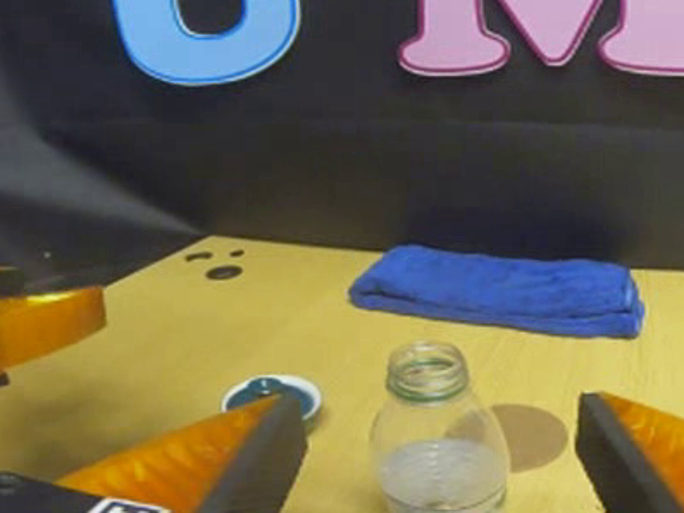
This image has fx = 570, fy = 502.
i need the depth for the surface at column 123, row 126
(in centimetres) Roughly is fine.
Around 79 cm
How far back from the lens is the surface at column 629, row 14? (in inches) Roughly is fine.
Around 18 in
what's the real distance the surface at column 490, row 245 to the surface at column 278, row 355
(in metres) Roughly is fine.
Around 0.32 m
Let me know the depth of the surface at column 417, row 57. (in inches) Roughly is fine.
Around 22 in
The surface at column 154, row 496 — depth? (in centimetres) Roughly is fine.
Around 10 cm
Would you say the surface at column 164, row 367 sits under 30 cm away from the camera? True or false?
False
